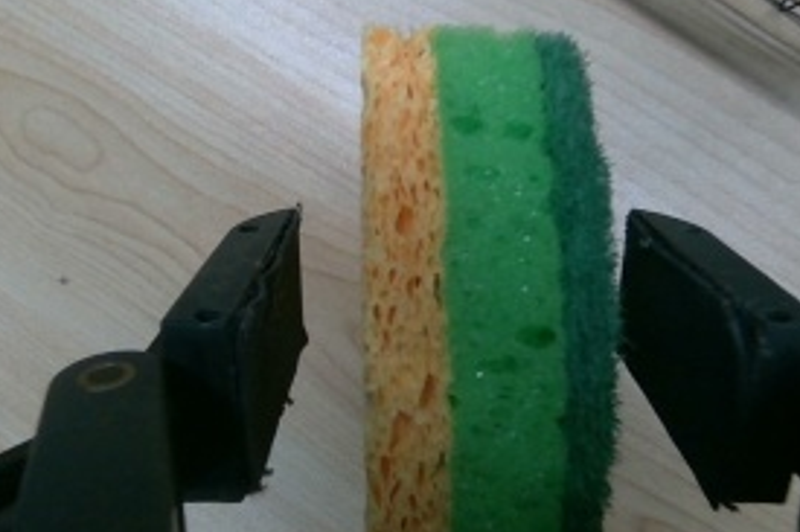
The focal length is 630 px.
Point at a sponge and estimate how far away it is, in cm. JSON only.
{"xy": [490, 251], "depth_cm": 6.5}
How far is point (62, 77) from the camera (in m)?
0.171
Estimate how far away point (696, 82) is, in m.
0.164
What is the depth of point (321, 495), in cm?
16.6
